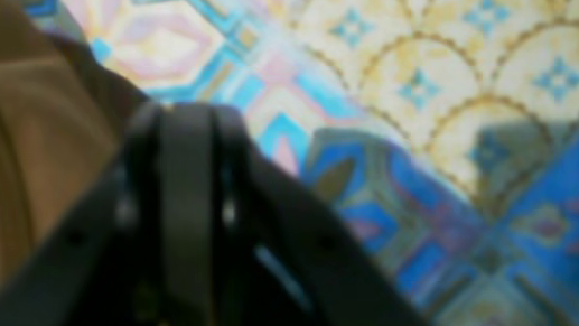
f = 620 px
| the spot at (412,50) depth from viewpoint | 0.198 m |
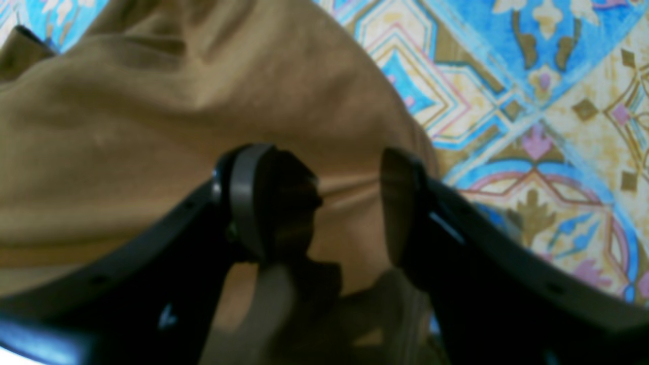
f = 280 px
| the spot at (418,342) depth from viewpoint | 0.098 m |
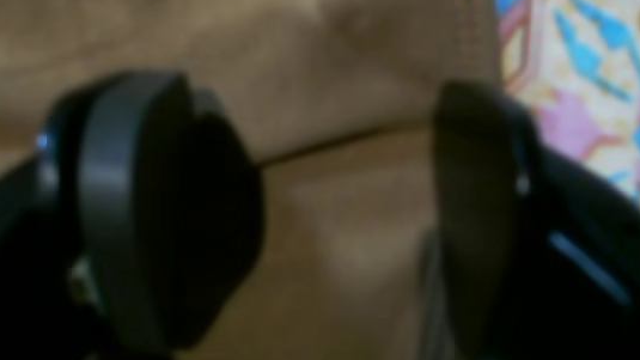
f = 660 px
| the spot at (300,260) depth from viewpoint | 0.101 m |
